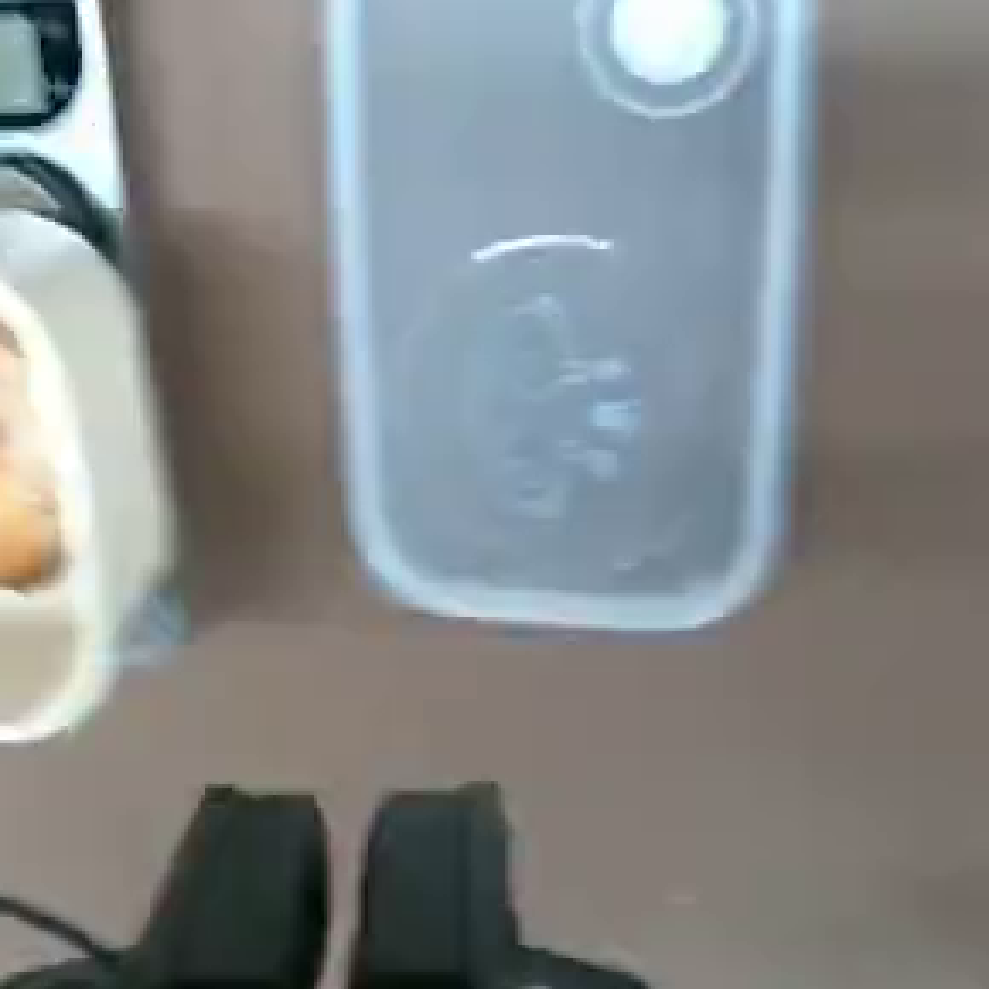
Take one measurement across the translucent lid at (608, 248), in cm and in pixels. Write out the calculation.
Actual span ~ 11.6 cm
Edges: (335, 248), (799, 248)
Span in pixels = 799 - 335 = 464 px
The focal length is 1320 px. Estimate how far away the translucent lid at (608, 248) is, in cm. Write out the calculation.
Depth = focal length * actual span / span in pixels = 1320 * 11.6 / 464 = 33.0 cm
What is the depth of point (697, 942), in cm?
40.4
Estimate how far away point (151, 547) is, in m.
0.312
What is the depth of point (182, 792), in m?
0.422
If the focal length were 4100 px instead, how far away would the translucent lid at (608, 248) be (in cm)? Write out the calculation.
Depth = focal length * actual span / span in pixels = 4100 * 11.6 / 464 = 102.5 cm
